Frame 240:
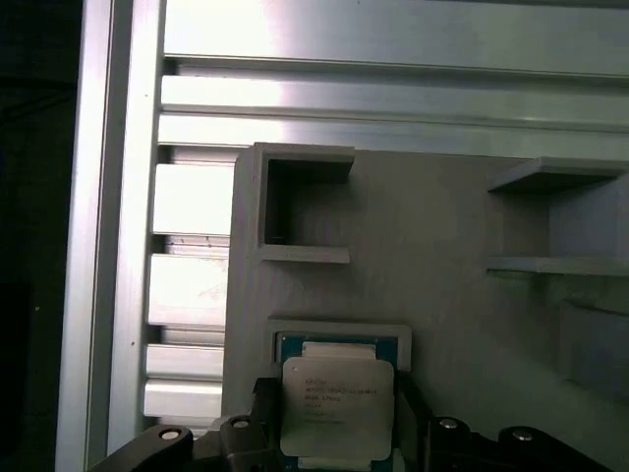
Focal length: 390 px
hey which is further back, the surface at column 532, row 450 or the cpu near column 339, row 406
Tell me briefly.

The more distant is the cpu near column 339, row 406.

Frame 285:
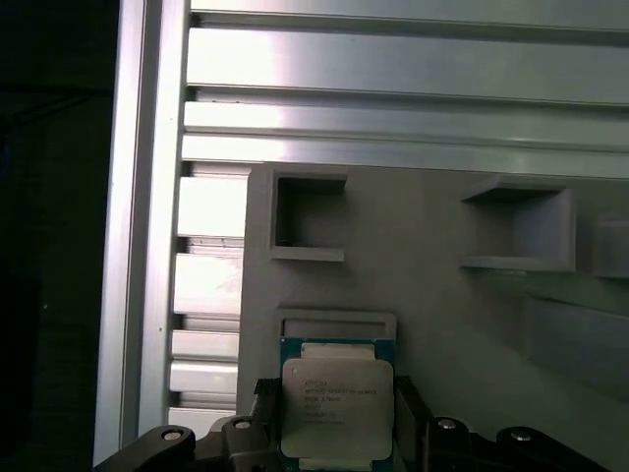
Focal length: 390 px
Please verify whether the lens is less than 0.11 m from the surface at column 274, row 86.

no

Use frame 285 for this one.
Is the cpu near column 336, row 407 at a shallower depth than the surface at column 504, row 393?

yes

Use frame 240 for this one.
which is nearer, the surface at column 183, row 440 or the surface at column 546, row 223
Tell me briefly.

Looks like the surface at column 183, row 440.

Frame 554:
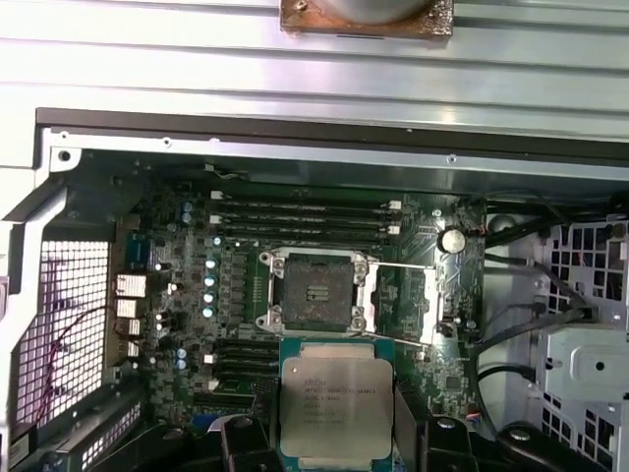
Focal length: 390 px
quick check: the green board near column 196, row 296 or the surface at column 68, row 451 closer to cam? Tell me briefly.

That would be the surface at column 68, row 451.

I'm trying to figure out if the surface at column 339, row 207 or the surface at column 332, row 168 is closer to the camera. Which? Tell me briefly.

It looks like the surface at column 332, row 168 is nearer.

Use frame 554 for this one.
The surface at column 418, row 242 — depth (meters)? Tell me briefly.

Roughly 0.337 m.

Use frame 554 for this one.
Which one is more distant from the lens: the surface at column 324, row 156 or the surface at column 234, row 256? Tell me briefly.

The surface at column 234, row 256.

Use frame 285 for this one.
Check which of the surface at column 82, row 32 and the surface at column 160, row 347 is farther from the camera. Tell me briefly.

It's the surface at column 82, row 32.

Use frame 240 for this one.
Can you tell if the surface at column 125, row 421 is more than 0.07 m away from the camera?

yes

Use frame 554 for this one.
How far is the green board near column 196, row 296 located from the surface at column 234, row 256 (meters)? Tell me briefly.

Roughly 0.048 m.

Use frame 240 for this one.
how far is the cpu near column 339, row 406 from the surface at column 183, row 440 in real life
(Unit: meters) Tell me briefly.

Somewhere around 0.063 m.

